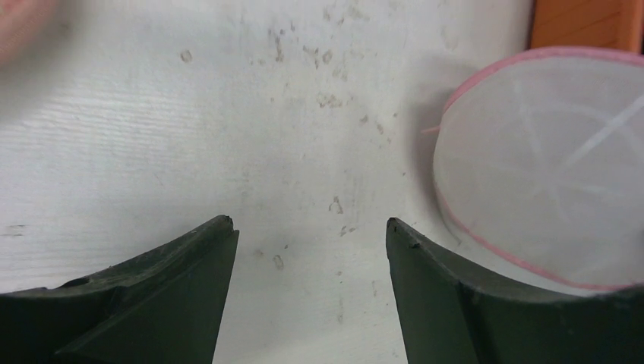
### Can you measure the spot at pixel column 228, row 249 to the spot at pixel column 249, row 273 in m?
About 0.088 m, straight-line.

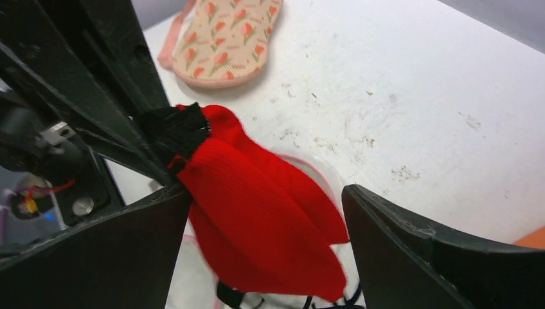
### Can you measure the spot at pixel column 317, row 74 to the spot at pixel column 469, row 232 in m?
About 0.331 m, straight-line.

